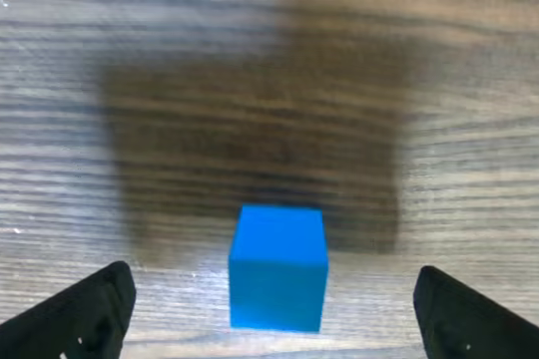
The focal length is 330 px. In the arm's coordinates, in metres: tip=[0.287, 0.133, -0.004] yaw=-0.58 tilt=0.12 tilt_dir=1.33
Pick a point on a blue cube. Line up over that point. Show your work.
Blue cube: pixel (278, 266)
Spot straight below the gripper: (274, 283)
Gap right in the image ≈ 0.001 m
Gap up in the image ≈ 0.014 m
Image right, in the arm's axes = (cos(yaw), sin(yaw)) = (cos(-0.58), sin(-0.58)) = (0.836, -0.548)
Image up, in the arm's axes = (-sin(yaw), cos(yaw)) = (0.548, 0.836)
Move = gap right × image right + gap up × image up = 0.001 × (0.836, -0.548) + 0.014 × (0.548, 0.836) = (0.009, 0.011) m
Goal = tip + move = (0.287, 0.133) + (0.009, 0.011) = (0.296, 0.144) m
Length of the move = √(0.009² + 0.011²) = 0.014 m
Lined up before the move (within 0.02 m)? 0.014 < 0.02, so yes
